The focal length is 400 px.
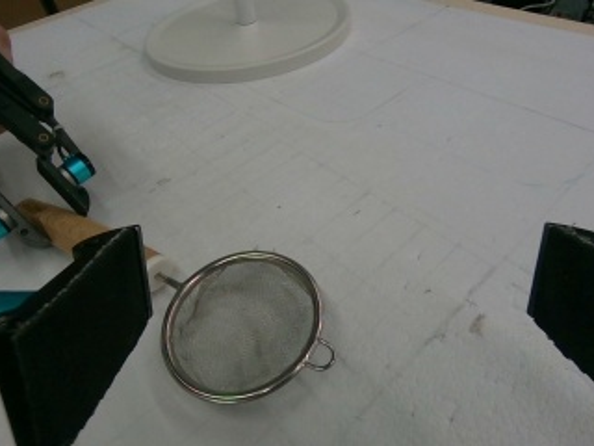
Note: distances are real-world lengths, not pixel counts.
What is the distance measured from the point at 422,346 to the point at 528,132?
165mm

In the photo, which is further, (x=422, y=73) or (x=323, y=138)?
(x=422, y=73)

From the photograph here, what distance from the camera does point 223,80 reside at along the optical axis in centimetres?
34.2

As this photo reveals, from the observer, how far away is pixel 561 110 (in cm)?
26.2

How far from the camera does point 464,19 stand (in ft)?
1.229

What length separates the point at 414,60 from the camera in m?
0.332

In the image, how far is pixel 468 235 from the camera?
0.662 feet

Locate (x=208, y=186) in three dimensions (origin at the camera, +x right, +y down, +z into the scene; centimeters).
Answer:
(-5.5, -2.3, 25.1)

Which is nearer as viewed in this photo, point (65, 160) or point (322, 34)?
point (65, 160)

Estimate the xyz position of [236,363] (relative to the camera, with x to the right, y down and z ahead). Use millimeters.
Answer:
(-25, 59, 170)

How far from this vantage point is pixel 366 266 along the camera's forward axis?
0.641 ft

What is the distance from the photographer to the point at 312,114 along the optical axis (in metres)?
0.294

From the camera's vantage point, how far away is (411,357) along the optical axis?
6.40 inches

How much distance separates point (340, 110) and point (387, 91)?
4.1 centimetres

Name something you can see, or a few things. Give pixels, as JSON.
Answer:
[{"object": "round mesh bowl", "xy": [244, 324]}]

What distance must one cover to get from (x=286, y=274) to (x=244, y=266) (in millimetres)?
23

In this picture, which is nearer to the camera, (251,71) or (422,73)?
(422,73)

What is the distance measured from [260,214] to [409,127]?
0.391 feet
